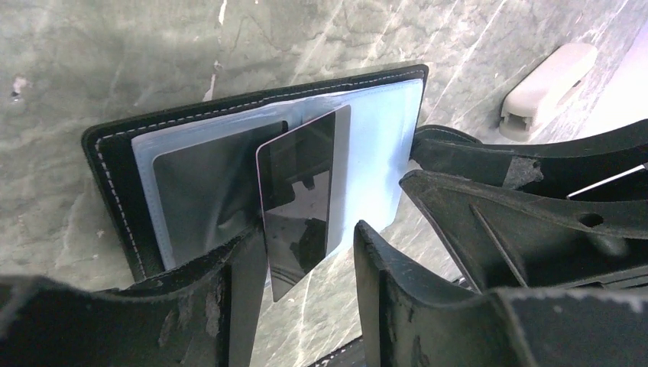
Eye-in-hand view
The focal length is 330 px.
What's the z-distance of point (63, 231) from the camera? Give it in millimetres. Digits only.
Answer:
103
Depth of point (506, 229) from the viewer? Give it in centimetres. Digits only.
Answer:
16.0
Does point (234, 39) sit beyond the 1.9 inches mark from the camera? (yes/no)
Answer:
Yes
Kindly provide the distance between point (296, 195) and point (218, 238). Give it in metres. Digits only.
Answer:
0.037
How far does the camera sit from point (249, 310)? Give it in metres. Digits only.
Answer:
0.115
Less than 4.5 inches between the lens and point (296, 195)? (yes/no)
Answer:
No
